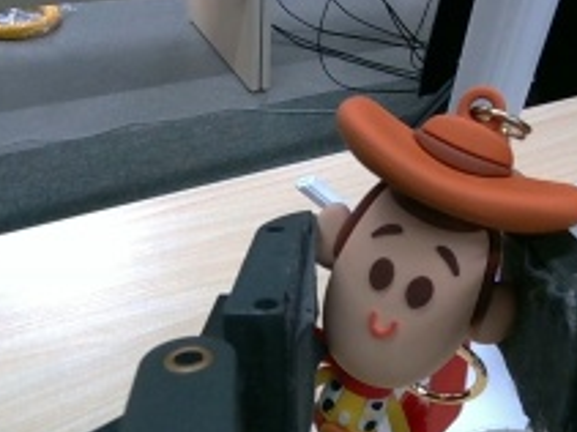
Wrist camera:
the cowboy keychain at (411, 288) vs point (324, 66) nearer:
The cowboy keychain at (411, 288).
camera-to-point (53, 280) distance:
37.9 centimeters.
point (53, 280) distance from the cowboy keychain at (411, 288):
33.5 centimeters.
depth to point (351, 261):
9.1 centimeters.
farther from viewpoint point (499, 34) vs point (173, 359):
Point (499, 34).
